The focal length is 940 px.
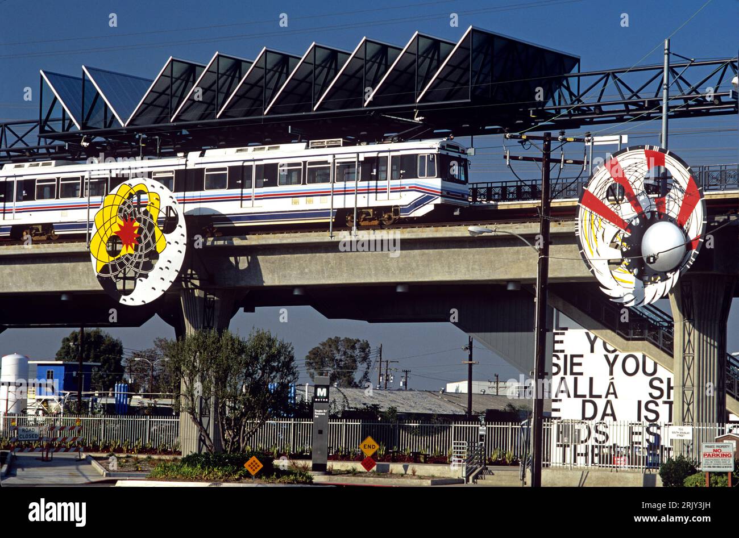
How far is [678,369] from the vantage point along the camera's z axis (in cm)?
3456

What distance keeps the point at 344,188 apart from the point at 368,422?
1035 centimetres

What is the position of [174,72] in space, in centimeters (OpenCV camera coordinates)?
(-1174, -1182, 5622)

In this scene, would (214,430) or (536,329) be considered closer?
(536,329)

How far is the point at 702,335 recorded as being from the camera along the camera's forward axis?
3444 centimetres

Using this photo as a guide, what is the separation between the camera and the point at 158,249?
41.6 meters

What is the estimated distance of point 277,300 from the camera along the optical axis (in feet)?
165

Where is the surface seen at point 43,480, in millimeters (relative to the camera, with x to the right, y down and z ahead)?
(-10277, 6666, 29484)

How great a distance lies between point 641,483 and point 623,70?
20872 mm

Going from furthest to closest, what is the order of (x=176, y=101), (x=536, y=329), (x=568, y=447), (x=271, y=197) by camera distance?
(x=176, y=101) > (x=271, y=197) > (x=568, y=447) > (x=536, y=329)

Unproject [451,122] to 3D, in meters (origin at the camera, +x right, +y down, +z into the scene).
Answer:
(4.49, -8.07, 51.44)

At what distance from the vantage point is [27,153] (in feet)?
208

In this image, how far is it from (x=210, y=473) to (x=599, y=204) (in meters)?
17.1

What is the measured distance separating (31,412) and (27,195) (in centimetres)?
2219

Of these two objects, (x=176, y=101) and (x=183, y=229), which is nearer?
(x=183, y=229)

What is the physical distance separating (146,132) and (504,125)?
71.7 feet

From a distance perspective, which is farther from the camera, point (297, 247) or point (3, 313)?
point (3, 313)

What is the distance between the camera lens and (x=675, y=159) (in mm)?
33625

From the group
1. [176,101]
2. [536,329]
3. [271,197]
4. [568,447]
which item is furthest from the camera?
[176,101]

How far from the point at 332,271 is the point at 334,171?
4.71 meters

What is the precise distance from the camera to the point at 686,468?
30.9 metres

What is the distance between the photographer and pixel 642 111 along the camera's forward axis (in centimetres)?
4553

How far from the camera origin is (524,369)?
4028 cm
